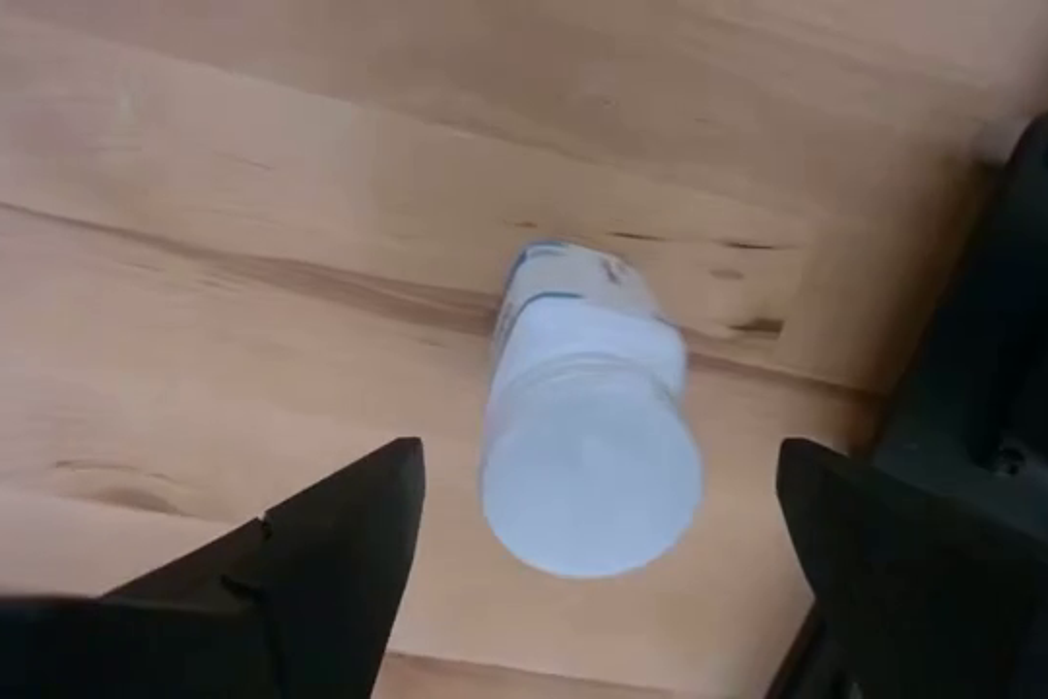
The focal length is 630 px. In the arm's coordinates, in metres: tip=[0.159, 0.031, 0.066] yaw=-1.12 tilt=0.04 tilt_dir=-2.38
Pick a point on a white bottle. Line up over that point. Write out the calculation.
White bottle: at (589, 474)
Going straight down, the gripper lands at: (608, 461)
Offset right in the image: about -0.004 m
Offset up in the image: about 0.000 m
Image right, in the arm's axes = (cos(yaw), sin(yaw)) = (cos(-1.12), sin(-1.12)) = (0.436, -0.900)
Image up, in the arm's axes = (-sin(yaw), cos(yaw)) = (0.900, 0.436)
Move = offset right * image right + offset up * image up = -0.004 * (0.436, -0.900) + 0.000 * (0.900, 0.436) = (-0.002, 0.004) m
New position = tip + move = (0.159, 0.031) + (-0.002, 0.004) = (0.157, 0.035) m
Distance to move = sqrt((-0.002)^2 + 0.004^2) = 0.004 m
Lined up already (within 0.02 m)? 0.004 < 0.02, so yes
